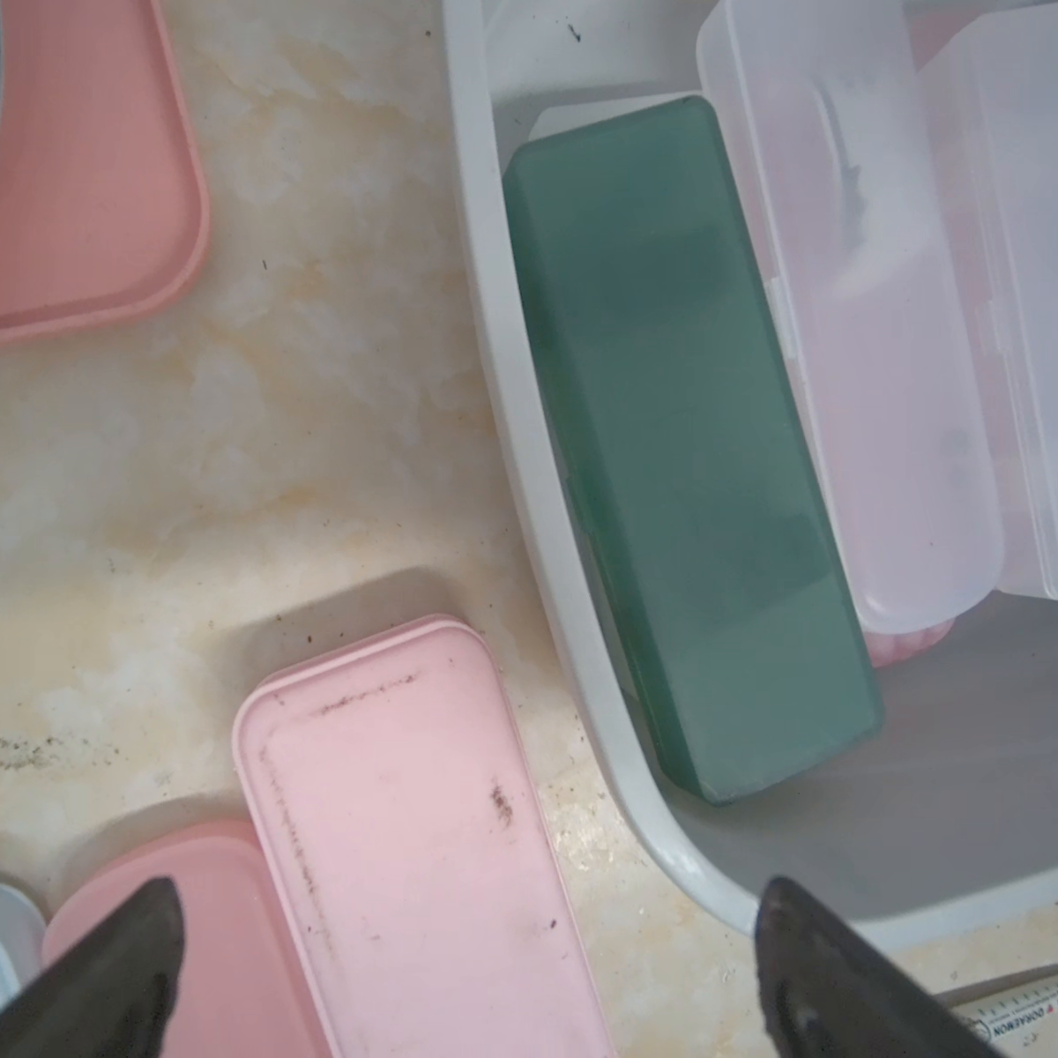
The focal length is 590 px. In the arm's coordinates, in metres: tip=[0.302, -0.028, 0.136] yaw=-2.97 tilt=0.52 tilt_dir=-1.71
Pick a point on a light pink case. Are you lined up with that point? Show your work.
Light pink case: at (409, 824)
Where the gripper would land: (397, 729)
Error right in the image ≈ 0.004 m
Error up in the image ≈ -0.029 m
Image right, in the arm's axes = (cos(yaw), sin(yaw)) = (cos(-2.97), sin(-2.97)) = (-0.985, -0.171)
Image up, in the arm's axes = (-sin(yaw), cos(yaw)) = (0.171, -0.985)
Move = error right · image right + error up · image up = 0.004 · (-0.985, -0.171) + (-0.029) · (0.171, -0.985) = (-0.009, 0.028) m
New position = tip + move = (0.302, -0.028) + (-0.009, 0.028) = (0.293, 0.000) m
Distance to move = √((-0.009)² + 0.028²) = 0.029 m
Lined up (within 0.02 m)? 0.029 ≥ 0.02, so no
